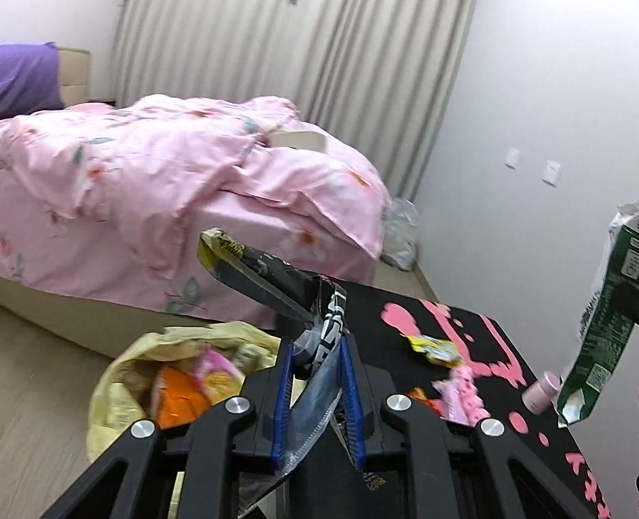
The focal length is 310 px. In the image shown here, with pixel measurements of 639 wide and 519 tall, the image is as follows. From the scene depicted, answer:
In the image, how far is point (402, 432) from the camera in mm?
70

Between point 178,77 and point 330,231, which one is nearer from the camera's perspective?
point 330,231

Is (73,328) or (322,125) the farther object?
(322,125)

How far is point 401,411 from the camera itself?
7.3 cm

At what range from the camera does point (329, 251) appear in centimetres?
59.1

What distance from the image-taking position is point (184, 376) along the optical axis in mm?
330

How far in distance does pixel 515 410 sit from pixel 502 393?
0.041m

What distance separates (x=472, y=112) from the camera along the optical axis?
5.286 feet

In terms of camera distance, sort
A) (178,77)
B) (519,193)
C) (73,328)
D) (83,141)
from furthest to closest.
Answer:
(178,77) > (519,193) > (73,328) > (83,141)

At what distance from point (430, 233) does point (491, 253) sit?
701 mm

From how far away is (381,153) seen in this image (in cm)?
221.1

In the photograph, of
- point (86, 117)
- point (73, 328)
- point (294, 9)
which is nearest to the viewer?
point (86, 117)

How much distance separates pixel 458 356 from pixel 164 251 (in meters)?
0.553

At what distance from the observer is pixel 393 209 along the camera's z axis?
6.673 ft

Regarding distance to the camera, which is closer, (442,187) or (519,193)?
(519,193)

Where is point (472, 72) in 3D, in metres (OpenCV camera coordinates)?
(1.040, -1.276, 1.618)

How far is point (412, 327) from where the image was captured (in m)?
0.515

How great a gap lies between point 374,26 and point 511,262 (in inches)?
73.71

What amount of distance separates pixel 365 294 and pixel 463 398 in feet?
0.854

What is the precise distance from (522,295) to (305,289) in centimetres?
121.3

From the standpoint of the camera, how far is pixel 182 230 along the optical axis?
21.44 inches

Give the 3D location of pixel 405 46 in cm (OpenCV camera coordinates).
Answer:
(64.7, -160.0, 183.5)

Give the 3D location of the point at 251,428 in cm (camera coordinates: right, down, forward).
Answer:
(-1.8, 4.5, 7.2)
